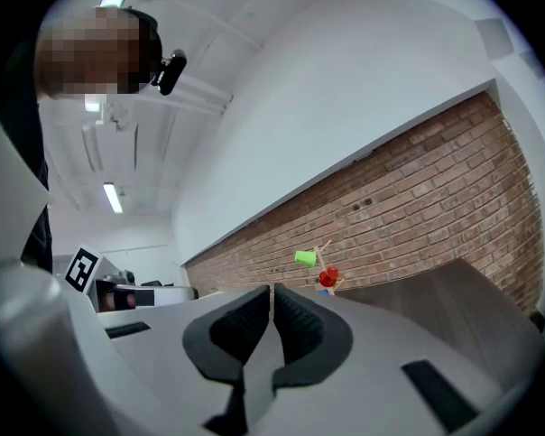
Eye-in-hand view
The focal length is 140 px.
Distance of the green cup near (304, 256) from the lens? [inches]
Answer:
22.0 in
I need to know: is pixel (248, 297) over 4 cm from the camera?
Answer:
yes
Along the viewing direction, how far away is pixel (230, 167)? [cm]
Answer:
126.5 cm
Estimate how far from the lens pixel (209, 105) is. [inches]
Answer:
49.3 in
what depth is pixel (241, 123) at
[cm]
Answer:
113.9 cm
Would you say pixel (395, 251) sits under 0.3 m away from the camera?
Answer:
no
